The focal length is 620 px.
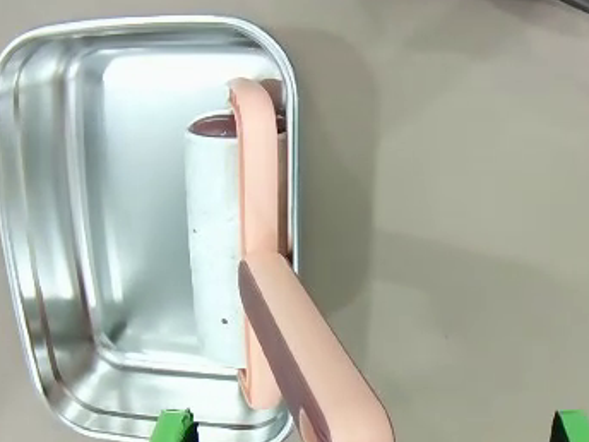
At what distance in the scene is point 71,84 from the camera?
0.271 m

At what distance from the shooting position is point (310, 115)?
0.879 ft

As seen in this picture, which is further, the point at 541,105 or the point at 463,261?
the point at 463,261

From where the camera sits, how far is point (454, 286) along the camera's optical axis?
28.4 cm

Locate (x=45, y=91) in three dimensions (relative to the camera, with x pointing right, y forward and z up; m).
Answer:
(-0.112, 0.260, 0.058)

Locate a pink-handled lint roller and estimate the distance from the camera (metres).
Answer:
(216,240), 0.243 metres

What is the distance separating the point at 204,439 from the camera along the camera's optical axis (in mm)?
268

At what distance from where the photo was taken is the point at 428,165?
0.877 ft

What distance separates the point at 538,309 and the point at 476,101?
4.15 inches

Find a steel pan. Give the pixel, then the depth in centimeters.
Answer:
(45, 103), 26.2 centimeters

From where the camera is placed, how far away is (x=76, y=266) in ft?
0.972

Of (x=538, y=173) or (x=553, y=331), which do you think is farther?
(x=553, y=331)

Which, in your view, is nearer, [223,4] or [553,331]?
[223,4]

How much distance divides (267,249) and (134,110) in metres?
0.105

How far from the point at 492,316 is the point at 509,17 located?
140 mm

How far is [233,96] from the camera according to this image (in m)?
0.224

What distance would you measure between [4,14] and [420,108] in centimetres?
20.6

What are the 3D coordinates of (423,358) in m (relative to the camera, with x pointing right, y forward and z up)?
(0.064, 0.298, -0.068)

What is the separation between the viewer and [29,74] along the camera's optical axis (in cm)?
24.2
